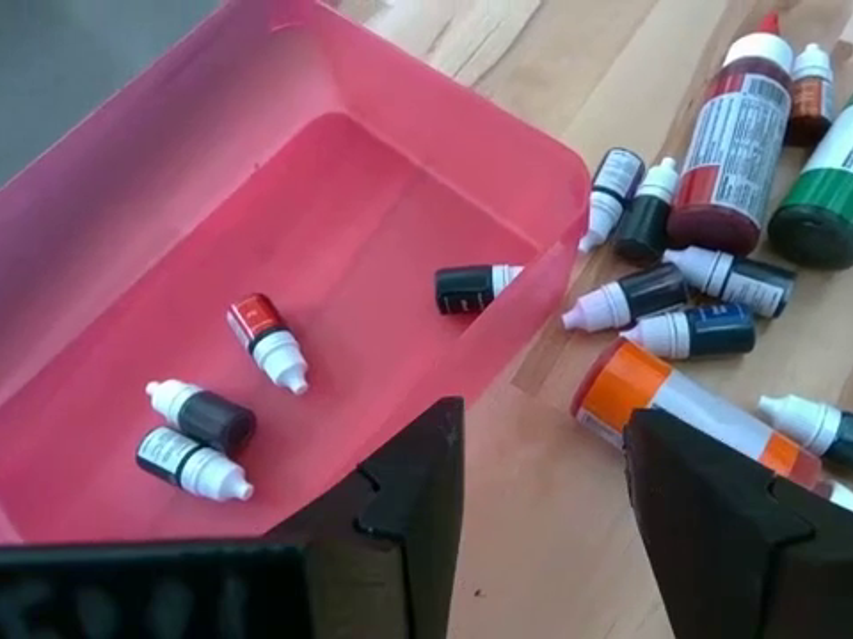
Quick one: depth of the pink tray @ 32,267?
[1] 25.7 cm [2] 54.6 cm [3] 12.1 cm

1

Which way should I jog the tool to line it up with the pink tray @ 32,267, left or right?
[1] left [2] right

1

